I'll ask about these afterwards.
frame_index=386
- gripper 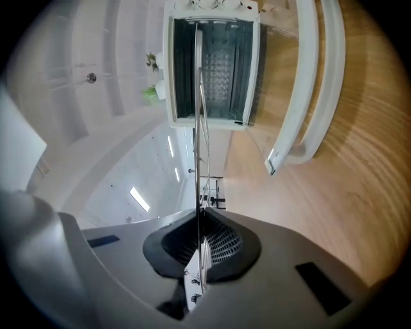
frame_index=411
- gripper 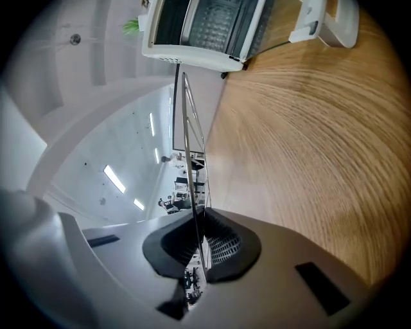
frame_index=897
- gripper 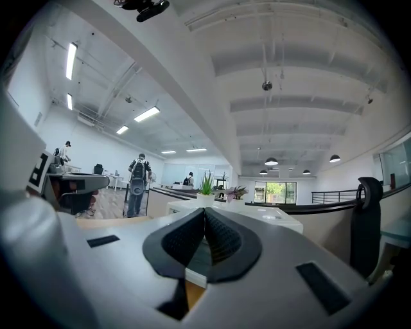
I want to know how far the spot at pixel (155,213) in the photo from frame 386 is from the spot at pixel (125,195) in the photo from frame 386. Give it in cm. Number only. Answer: 236
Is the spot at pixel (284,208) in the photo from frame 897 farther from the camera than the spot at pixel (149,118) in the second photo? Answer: No.
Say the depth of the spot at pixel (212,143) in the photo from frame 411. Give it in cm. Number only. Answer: 48
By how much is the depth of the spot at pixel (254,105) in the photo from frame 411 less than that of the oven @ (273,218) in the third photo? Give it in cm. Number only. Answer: 6
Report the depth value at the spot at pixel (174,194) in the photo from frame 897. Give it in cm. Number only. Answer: 70
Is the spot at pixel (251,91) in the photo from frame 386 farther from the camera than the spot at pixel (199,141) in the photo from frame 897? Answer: No.
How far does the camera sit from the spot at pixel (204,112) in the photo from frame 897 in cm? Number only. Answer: 151
